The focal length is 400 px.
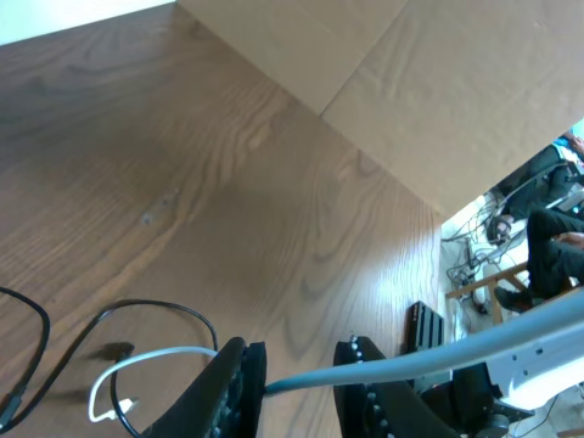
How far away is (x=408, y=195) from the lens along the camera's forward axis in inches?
37.32

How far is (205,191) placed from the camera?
0.593 metres

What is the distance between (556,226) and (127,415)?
2071 mm

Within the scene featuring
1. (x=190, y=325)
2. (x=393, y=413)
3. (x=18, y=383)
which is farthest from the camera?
(x=190, y=325)

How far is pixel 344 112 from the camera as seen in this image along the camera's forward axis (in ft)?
2.980

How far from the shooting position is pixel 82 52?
629 mm

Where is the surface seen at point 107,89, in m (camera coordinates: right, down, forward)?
(-0.283, -0.199, 0.611)

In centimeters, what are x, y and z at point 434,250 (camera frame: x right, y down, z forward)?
(31.5, 6.8, 86.1)

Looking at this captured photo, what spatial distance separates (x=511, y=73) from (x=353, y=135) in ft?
1.133

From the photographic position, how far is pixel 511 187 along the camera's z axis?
132.05 inches

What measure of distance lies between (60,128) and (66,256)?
194mm

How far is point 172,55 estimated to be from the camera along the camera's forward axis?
0.763 m

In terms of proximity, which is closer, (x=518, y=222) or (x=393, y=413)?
(x=393, y=413)

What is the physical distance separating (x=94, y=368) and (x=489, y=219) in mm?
3517

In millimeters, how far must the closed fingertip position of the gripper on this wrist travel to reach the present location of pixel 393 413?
38

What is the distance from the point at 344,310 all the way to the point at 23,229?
428 mm

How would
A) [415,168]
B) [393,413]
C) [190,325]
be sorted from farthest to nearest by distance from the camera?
[415,168] → [190,325] → [393,413]

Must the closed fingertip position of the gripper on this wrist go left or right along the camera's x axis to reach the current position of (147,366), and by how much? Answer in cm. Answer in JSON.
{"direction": "left", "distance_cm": 14.8}

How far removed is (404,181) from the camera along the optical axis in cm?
96.4

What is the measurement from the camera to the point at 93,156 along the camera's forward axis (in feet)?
1.716

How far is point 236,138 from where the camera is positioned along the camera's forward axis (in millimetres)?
715

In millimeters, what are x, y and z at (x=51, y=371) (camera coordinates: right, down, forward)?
(-217, 138, 359)

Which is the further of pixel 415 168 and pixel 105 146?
pixel 415 168

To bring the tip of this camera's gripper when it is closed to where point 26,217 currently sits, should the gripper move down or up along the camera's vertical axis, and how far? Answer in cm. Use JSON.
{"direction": "up", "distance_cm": 3.6}

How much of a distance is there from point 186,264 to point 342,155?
0.502m

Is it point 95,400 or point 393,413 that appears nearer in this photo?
point 393,413

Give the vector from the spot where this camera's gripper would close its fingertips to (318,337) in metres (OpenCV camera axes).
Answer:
(0.035, 0.131, 0.452)
